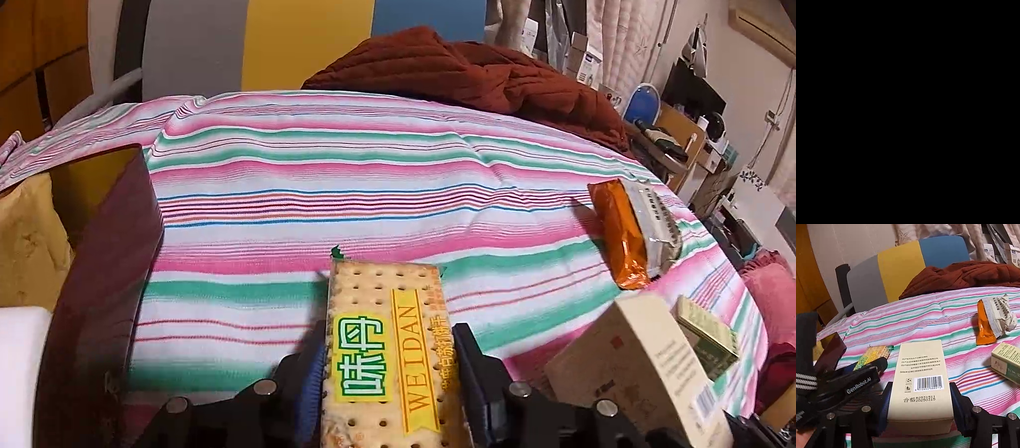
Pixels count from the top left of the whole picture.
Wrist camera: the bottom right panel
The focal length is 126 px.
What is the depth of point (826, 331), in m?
0.533
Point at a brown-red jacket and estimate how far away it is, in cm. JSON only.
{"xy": [970, 275], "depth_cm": 40.9}
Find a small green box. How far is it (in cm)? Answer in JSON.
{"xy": [1017, 366], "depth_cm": 10.8}
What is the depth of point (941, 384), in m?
0.100
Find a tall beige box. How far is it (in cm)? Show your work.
Pixel: (920, 378)
Edges: (891, 389), (949, 386)
Apparent size = √((949 − 891)² + (389 − 386)²) = 58 px
True size ≈ 4.8 cm
Distance = focal length × true size ÷ apparent size = 126 × 4.8 ÷ 58 = 10.4 cm
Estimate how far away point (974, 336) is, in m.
0.217
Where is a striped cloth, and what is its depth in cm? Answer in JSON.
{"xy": [962, 302], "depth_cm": 34.2}
